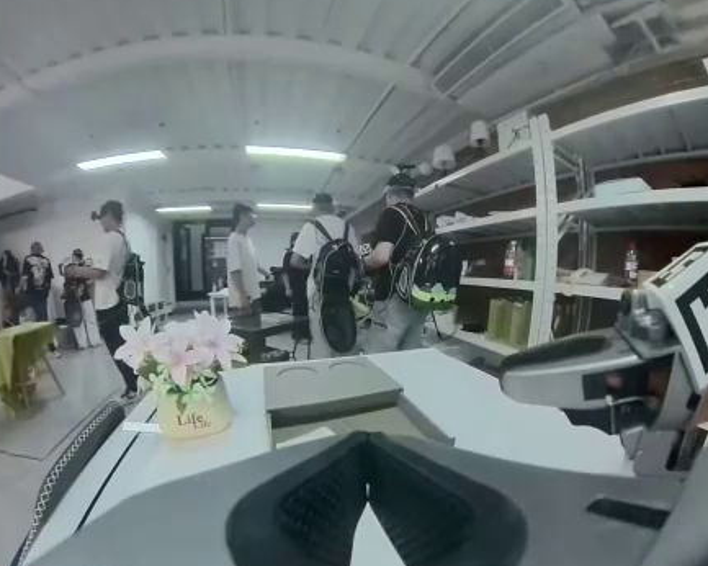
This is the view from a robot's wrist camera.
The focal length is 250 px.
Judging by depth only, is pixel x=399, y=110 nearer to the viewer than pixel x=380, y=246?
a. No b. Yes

a

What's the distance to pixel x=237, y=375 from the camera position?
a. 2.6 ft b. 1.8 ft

b

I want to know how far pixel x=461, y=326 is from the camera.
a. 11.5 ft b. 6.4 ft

b

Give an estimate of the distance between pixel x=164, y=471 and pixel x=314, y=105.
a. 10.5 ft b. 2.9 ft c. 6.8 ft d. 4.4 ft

a

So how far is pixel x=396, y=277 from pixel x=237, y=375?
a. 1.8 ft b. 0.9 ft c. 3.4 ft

c

